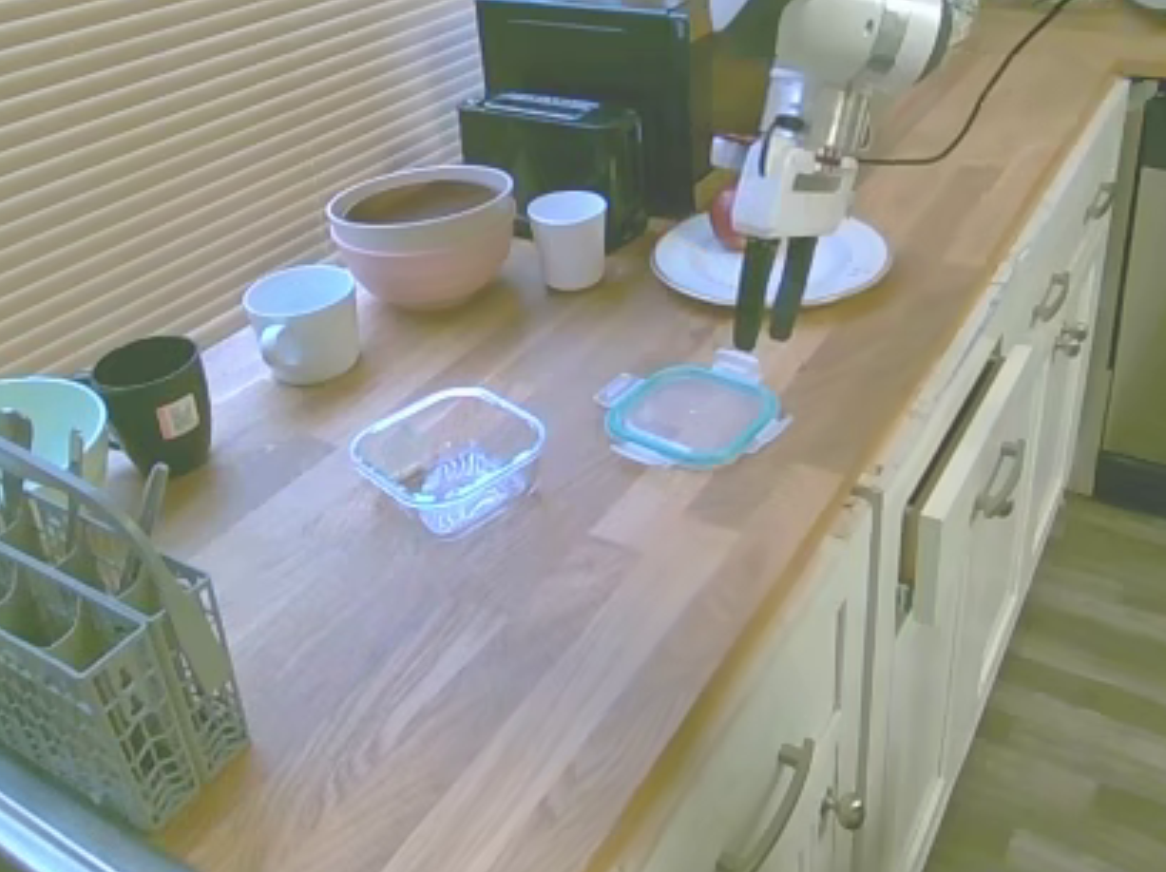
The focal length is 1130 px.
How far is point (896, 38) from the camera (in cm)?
80.4
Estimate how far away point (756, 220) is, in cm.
86.7
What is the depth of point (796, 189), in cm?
90.5
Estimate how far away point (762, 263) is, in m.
0.91
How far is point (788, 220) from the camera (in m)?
0.90
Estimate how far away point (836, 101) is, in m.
0.90
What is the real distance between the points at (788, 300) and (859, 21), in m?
0.29
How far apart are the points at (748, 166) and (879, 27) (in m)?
0.14
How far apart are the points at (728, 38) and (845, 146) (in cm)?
16.5
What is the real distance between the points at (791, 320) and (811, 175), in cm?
14.4
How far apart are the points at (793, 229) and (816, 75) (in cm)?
14.2
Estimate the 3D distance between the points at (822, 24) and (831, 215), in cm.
24.3
